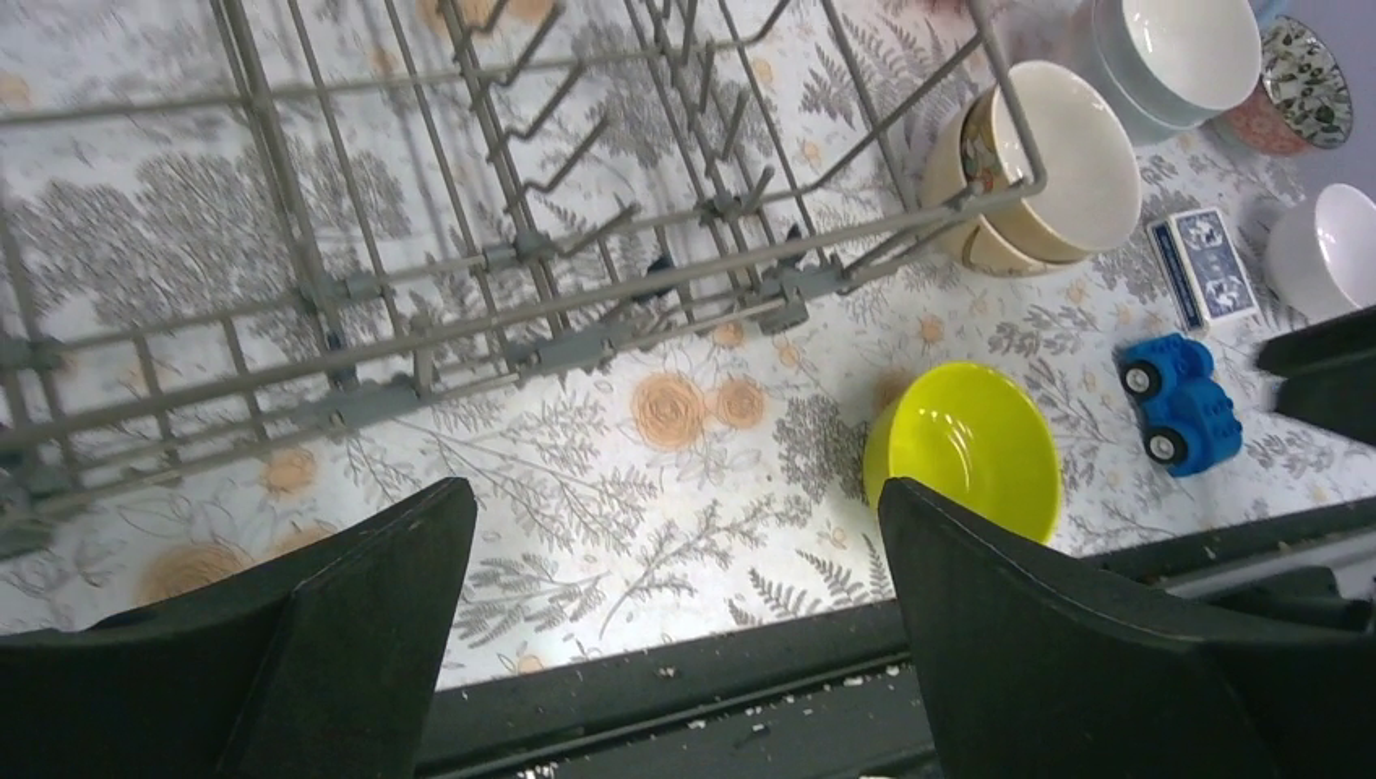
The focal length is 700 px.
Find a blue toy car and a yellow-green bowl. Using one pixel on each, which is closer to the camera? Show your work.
Blue toy car: at (1191, 429), depth ~ 45.9 cm
Yellow-green bowl: at (963, 434), depth ~ 40.4 cm
Comparison: 40.4 < 45.9
Closer to the camera: yellow-green bowl
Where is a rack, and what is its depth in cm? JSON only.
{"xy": [73, 471], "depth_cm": 26.6}
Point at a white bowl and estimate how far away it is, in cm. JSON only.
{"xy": [1182, 44], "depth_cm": 44.7}
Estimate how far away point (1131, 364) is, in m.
0.476
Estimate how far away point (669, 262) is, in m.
0.357
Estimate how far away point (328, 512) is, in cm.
29.5
